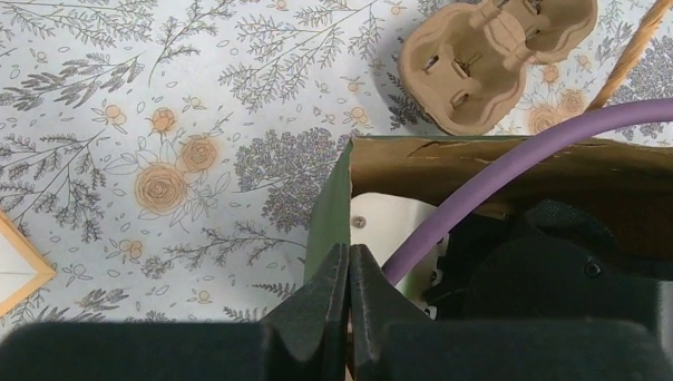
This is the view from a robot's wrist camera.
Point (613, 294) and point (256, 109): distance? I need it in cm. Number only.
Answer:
33.0
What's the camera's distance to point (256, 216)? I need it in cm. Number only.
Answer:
40.5
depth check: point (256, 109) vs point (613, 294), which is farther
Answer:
point (256, 109)
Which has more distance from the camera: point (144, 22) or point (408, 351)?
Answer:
point (144, 22)
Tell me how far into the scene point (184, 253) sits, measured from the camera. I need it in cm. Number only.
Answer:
39.0
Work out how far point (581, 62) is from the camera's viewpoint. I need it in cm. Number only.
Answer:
48.9
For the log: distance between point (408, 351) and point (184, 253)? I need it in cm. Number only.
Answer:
38.1
